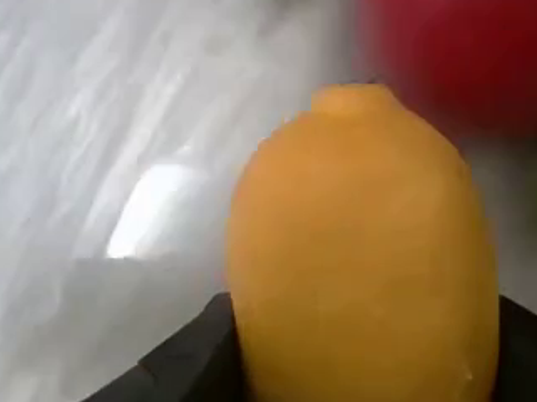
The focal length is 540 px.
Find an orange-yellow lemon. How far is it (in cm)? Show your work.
Location: (362, 292)
Opposite edges: (231, 293), (497, 293)
Apparent span = 497 - 231 = 266 px
Actual span ≈ 4.4 cm
Distance from the camera = focal length · actual span / apparent span = 540 · 4.4 / 266 = 8.9 cm
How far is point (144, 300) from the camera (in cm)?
15.2
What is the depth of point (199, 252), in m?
0.154
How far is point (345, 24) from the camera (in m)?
0.159
